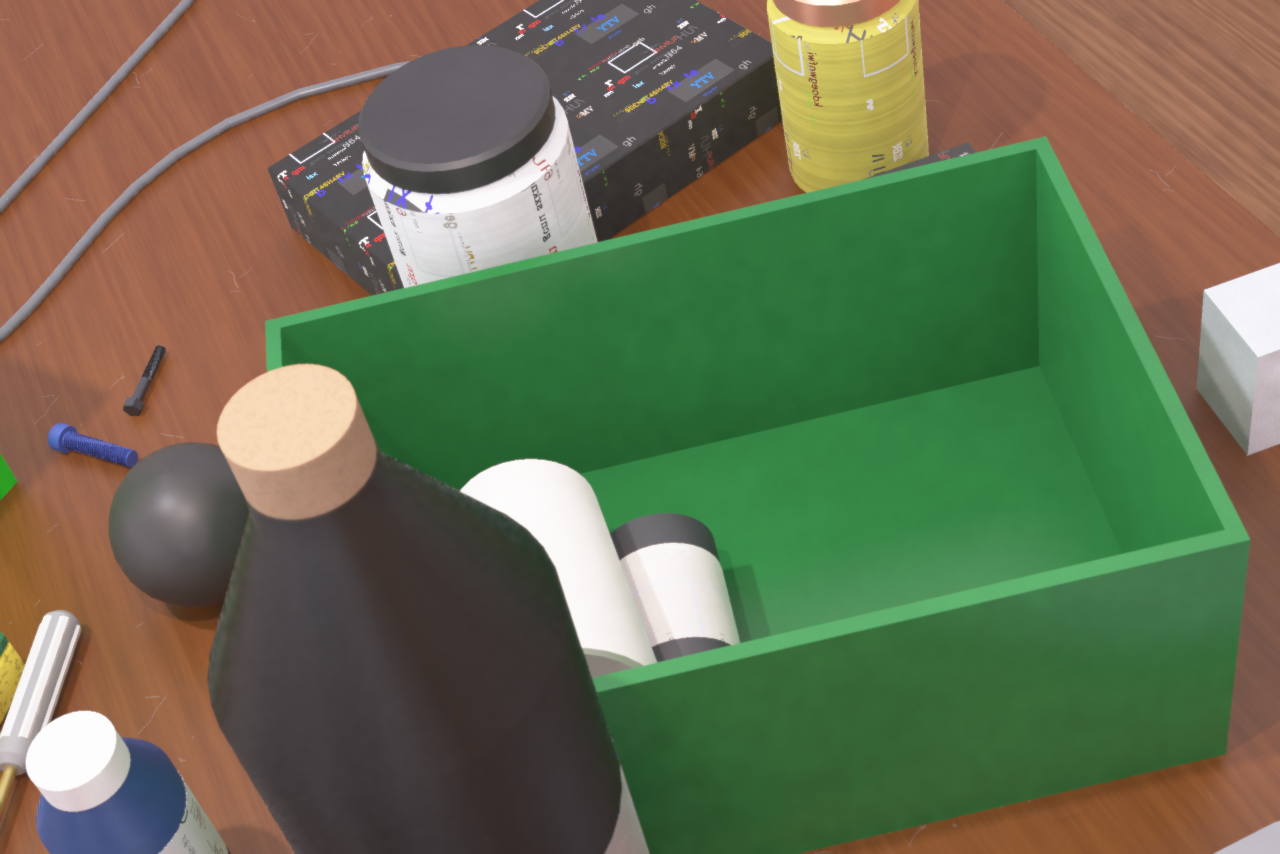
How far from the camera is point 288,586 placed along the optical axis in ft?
1.334

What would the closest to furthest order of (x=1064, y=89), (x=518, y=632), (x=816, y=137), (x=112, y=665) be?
(x=518, y=632) → (x=112, y=665) → (x=816, y=137) → (x=1064, y=89)

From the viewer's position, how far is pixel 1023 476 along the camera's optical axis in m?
0.745

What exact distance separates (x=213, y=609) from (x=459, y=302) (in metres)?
0.176

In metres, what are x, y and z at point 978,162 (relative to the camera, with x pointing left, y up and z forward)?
(-0.126, 0.098, 0.698)

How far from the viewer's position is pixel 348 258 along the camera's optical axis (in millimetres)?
881

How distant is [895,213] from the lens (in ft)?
2.328

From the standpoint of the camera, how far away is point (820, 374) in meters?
0.766

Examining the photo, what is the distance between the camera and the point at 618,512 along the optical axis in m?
0.768

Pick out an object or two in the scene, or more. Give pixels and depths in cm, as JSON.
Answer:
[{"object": "bottle", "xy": [112, 794], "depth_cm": 61.2}, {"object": "bolt", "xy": [138, 395], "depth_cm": 85.9}]

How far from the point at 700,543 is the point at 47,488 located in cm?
31.7

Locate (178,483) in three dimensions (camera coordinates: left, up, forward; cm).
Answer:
(18.0, -2.2, 73.2)

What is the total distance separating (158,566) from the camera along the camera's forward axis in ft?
2.400

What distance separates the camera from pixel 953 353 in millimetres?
769

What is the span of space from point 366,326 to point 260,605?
0.304 metres

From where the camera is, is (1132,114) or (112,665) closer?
(112,665)

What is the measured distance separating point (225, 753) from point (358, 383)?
15.1cm

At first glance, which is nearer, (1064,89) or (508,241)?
(508,241)
